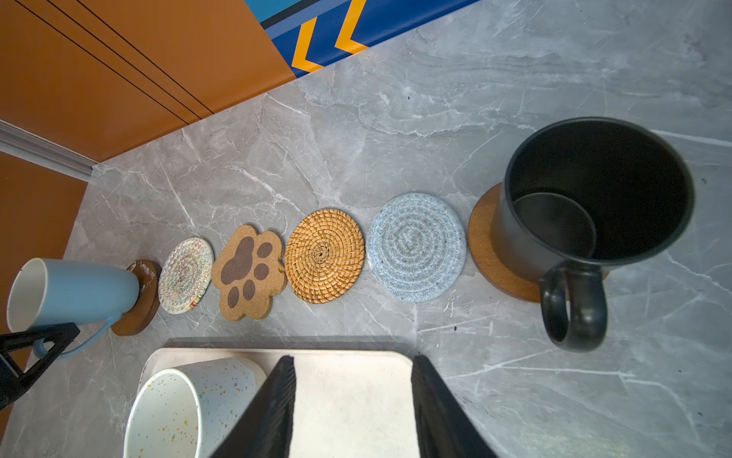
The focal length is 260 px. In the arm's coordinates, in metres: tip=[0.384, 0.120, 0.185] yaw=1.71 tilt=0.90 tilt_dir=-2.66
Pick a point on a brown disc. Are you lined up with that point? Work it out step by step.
Brown disc: at (144, 302)
Going straight down, the gripper lands at: (424, 341)
Offset right in the image ≈ -0.412 m
Offset up in the image ≈ 0.047 m
Image right, in the arm's axes = (cos(yaw), sin(yaw)) = (cos(1.71), sin(1.71)) = (-0.139, 0.990)
Image up, in the arm's axes = (-sin(yaw), cos(yaw)) = (-0.990, -0.139)
Move = offset right × image right + offset up × image up = -0.412 × (-0.139, 0.990) + 0.047 × (-0.990, -0.139) = (0.011, -0.414) m
New position = tip + move = (0.384, 0.120) + (0.011, -0.414) = (0.395, -0.294) m
Length of the move = √(0.011² + (-0.414)²) = 0.414 m
Lined up (within 0.02 m)? 0.414 ≥ 0.02, so no
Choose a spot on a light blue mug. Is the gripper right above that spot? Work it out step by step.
Light blue mug: at (87, 293)
Going straight down, the gripper lands at: (424, 341)
Offset right in the image ≈ -0.408 m
Offset up in the image ≈ 0.052 m
Image right, in the arm's axes = (cos(yaw), sin(yaw)) = (cos(1.71), sin(1.71)) = (-0.139, 0.990)
Image up, in the arm's axes = (-sin(yaw), cos(yaw)) = (-0.990, -0.139)
Move = offset right × image right + offset up × image up = -0.408 × (-0.139, 0.990) + 0.052 × (-0.990, -0.139) = (0.005, -0.411) m
New position = tip + move = (0.384, 0.120) + (0.005, -0.411) = (0.389, -0.291) m
Length of the move = √(0.005² + (-0.411)²) = 0.411 m
Lined up (within 0.02 m)? 0.411 ≥ 0.02, so no
